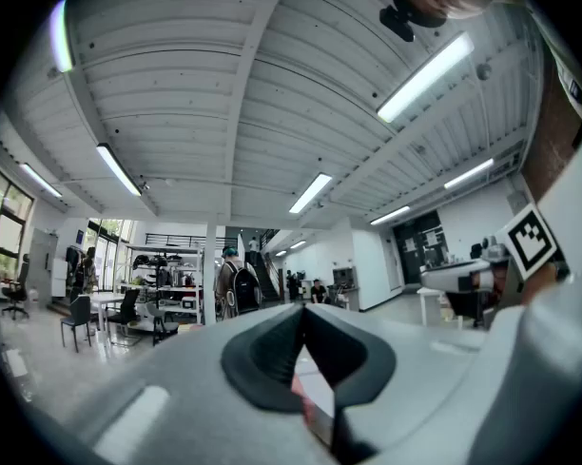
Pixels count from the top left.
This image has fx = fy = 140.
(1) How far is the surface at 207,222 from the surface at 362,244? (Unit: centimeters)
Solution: 426.3 centimeters
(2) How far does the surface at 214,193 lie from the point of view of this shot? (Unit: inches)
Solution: 104.9 inches
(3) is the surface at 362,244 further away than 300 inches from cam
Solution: no
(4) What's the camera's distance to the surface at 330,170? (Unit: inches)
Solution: 91.5 inches
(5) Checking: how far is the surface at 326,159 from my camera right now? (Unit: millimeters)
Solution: 2065 millimeters
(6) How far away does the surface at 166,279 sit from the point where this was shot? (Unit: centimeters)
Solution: 229.5 centimeters
